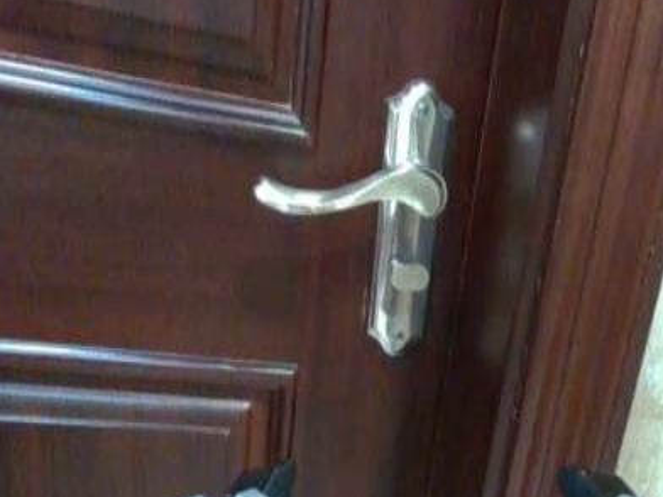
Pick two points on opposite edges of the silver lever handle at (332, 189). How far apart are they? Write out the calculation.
Actual size ≈ 12.8 cm
Edge pixels: (254, 188), (445, 191)
Size in the image = √((445 − 254)² + (191 − 188)²) = 191 px
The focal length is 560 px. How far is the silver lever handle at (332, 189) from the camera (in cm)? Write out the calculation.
Depth = focal length × actual size / size in the image = 560 × 12.8 / 191 = 37.5 cm
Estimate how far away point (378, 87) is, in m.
0.403
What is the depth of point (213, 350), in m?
0.433
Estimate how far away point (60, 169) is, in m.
0.381
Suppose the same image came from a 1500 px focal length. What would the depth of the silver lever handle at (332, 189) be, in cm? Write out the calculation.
Depth = focal length × actual size / size in the image = 1500 × 12.8 / 191 = 100.5 cm
